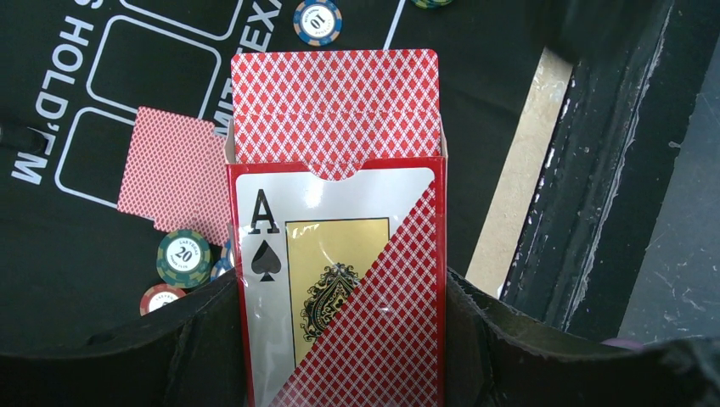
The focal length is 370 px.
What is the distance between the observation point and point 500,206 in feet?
1.043

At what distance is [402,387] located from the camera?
0.111 meters

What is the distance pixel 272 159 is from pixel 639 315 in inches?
14.32

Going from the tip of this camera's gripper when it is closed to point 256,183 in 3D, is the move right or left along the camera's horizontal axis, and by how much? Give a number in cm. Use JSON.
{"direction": "left", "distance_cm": 2.4}

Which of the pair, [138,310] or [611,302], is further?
[611,302]

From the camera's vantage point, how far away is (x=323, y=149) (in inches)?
4.25

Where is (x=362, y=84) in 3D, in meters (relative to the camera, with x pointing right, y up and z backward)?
(-0.001, 0.036, -0.108)

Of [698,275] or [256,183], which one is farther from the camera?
[698,275]

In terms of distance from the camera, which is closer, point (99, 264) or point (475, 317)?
point (475, 317)

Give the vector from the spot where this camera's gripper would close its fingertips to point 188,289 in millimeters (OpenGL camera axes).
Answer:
(-135, -43, -144)

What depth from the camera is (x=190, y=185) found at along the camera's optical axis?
29.8 centimetres

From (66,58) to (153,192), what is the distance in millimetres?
126

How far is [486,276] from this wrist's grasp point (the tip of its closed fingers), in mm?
208

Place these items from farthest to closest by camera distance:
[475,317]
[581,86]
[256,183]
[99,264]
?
[581,86]
[99,264]
[256,183]
[475,317]

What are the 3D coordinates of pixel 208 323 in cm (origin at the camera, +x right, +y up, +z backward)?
(-3.5, -2.6, -8.2)

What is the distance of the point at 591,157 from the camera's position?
1.047ft

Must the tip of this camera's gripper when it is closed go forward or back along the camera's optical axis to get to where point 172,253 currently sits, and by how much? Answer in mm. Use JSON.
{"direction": "forward", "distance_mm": 131}

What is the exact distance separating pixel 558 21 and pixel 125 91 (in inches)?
14.66

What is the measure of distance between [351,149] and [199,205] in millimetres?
233

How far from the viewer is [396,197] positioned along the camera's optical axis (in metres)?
0.108

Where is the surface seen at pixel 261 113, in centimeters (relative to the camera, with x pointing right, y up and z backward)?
(-3.1, 2.8, -10.8)

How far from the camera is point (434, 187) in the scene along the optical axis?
0.108 meters

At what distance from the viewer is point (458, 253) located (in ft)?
1.037

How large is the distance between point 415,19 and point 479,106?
0.092 meters

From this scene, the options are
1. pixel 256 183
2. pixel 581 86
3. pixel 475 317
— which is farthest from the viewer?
pixel 581 86

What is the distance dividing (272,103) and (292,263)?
48mm

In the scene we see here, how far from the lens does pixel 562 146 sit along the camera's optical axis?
0.319 m
